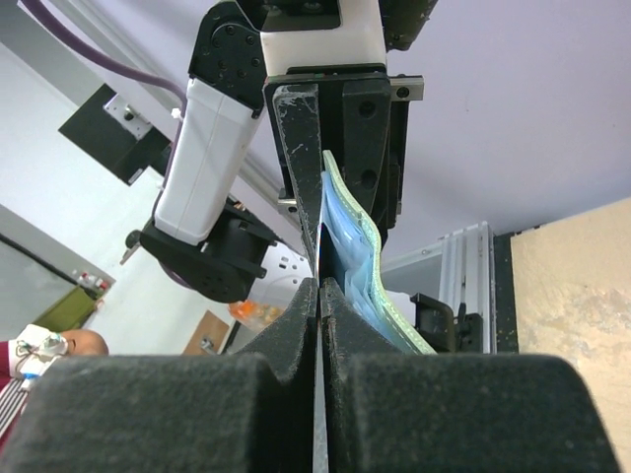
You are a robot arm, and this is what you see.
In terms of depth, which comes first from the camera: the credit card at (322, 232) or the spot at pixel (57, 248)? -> The credit card at (322, 232).
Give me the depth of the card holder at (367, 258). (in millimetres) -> 146 millimetres.
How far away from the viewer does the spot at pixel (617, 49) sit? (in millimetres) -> 457 millimetres.
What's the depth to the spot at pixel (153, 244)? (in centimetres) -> 39.5 centimetres.
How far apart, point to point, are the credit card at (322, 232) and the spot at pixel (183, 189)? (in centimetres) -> 23.5 centimetres.
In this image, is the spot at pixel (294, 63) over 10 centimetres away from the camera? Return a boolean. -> True
